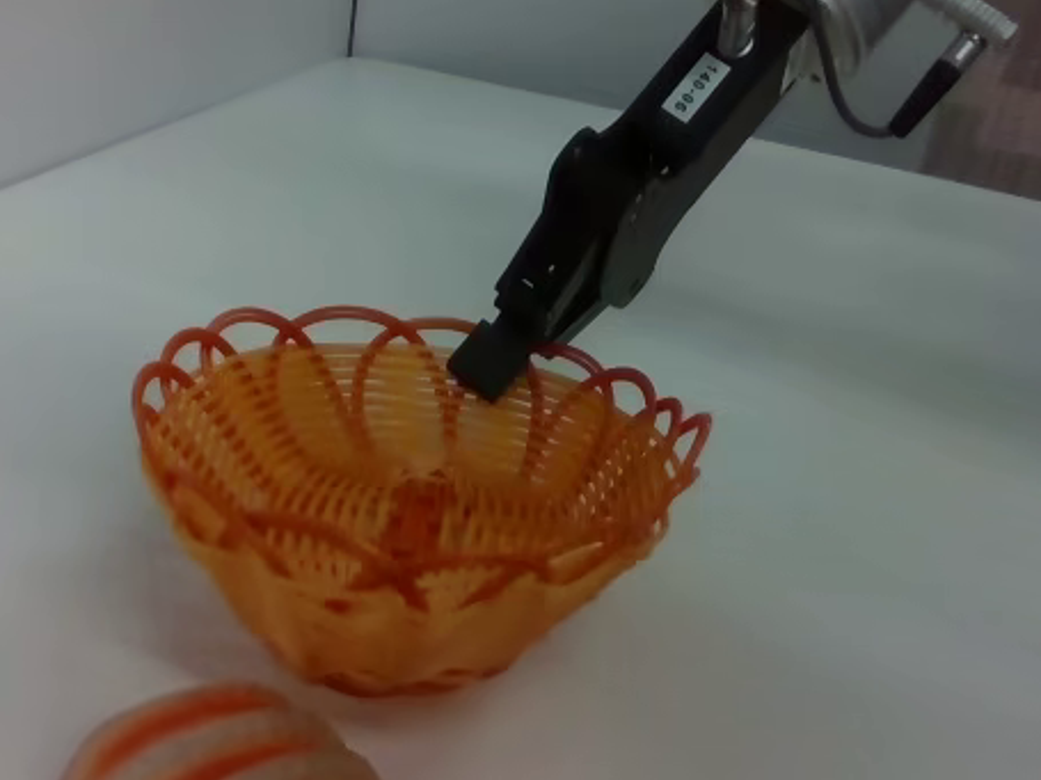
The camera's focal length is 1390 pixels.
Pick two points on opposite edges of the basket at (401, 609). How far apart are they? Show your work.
True size ≈ 12.2 cm
Edge pixels: (137, 439), (632, 565)
Apparent size = √((632 − 137)² + (565 − 439)²) = 511 px
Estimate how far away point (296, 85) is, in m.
0.822
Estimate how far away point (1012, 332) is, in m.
0.591
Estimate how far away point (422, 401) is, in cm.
41.1
